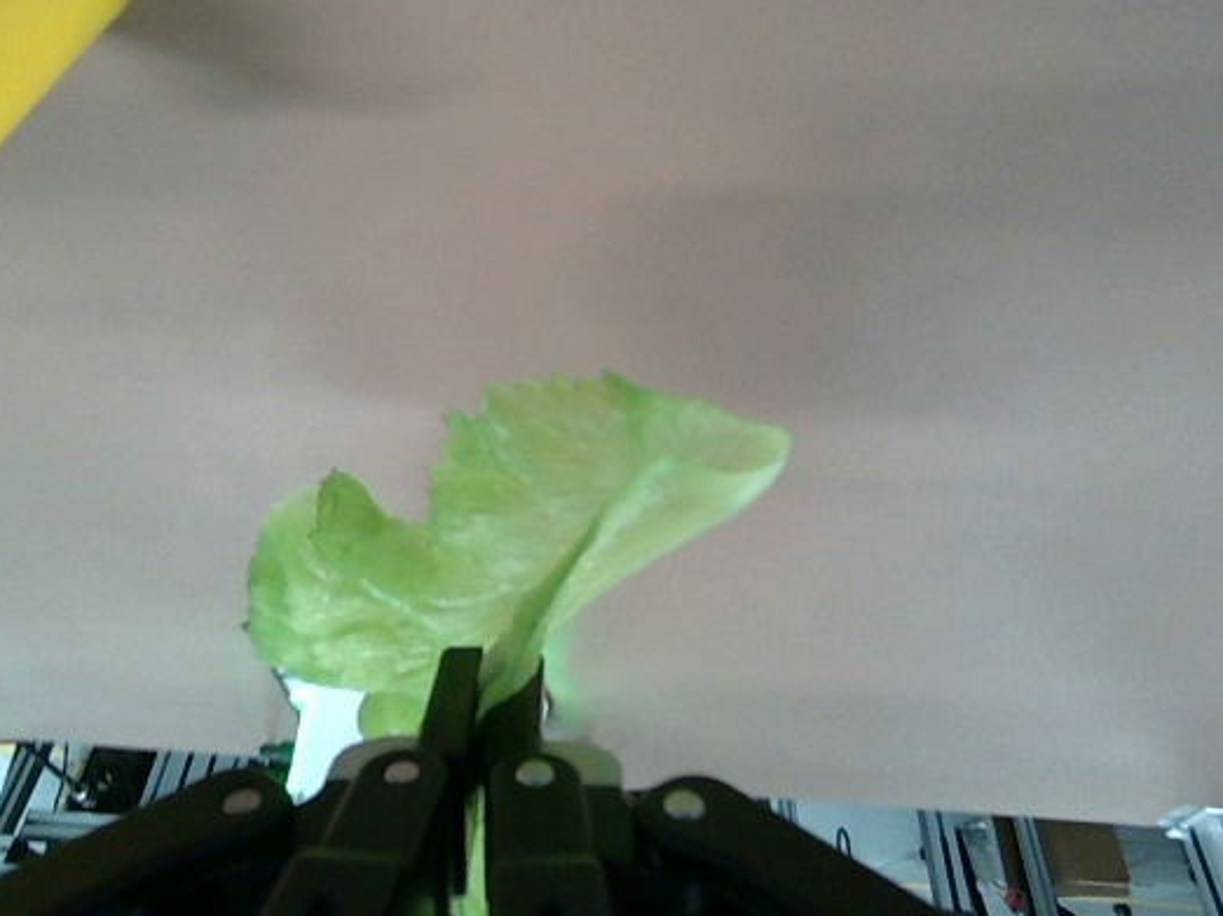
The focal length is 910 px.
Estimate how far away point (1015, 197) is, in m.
0.322
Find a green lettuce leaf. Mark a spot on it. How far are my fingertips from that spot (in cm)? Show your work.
Where the fingertips would meet: pixel (496, 706), depth ≈ 16.4 cm
Green lettuce leaf: pixel (575, 479), depth ≈ 16.8 cm
Ahead = object depth − fingertip depth = 16.8 − 16.4 = 0.4 cm
Right of the fingertips ≈ 1.4 cm
Down from the fingertips ≈ -4.1 cm
Total distance = √(ahead² + right² + down²) = √(0.4² + 1.4² + (-4.1)²) = 4.4 cm
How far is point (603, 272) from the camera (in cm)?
36.3
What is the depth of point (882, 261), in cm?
34.7
